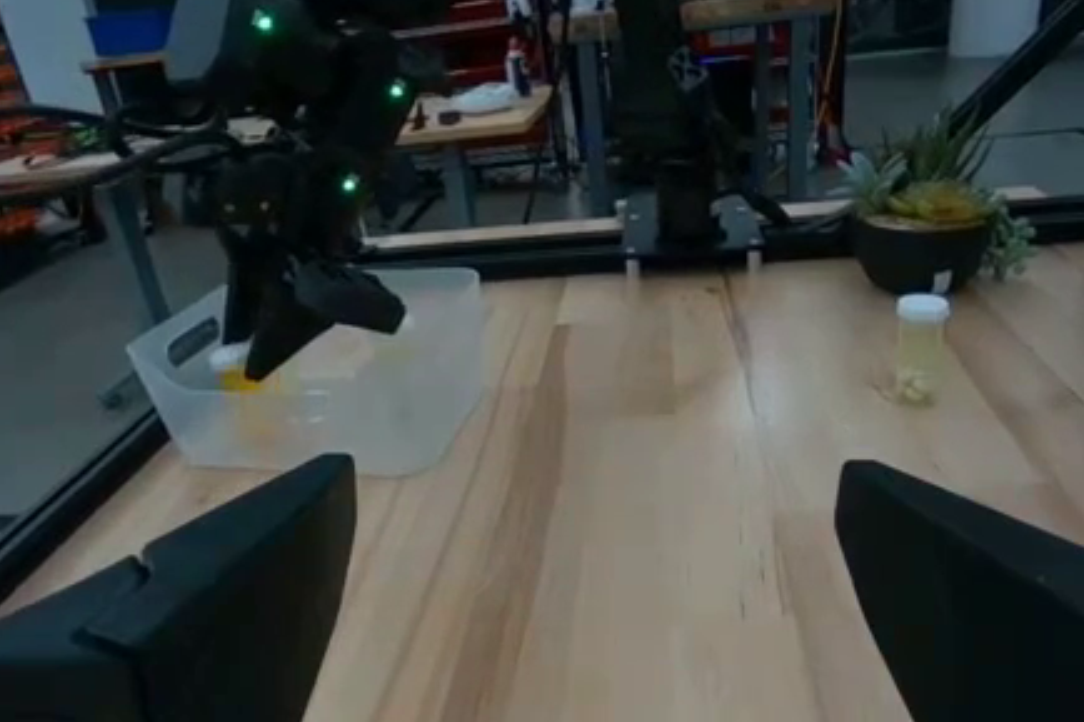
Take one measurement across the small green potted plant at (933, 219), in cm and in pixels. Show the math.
Real span ≈ 12.6 cm
Edges: (895, 140), (964, 284)
Span in the image = √((964 - 895)² + (284 - 140)²) = 160 px
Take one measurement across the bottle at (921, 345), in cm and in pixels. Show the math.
Real span ≈ 6.6 cm
Edges: (919, 404), (924, 296)
Span in the image = √((924 - 919)² + (404 - 296)²) = 108 px
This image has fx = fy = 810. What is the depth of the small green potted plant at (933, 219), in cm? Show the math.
Distance = focal length · real span / span in the image = 810 · 12.6 / 160 = 63.8 cm
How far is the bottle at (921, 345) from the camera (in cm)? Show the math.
Distance = focal length · real span / span in the image = 810 · 6.6 / 108 = 49.5 cm
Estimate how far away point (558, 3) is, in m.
2.427
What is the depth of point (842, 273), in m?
0.674
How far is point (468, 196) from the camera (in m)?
2.554
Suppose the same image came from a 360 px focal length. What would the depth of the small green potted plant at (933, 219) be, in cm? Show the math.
Distance = focal length · real span / span in the image = 360 · 12.6 / 160 = 28.4 cm
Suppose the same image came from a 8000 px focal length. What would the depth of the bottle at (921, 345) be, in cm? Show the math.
Distance = focal length · real span / span in the image = 8000 · 6.6 / 108 = 488.9 cm
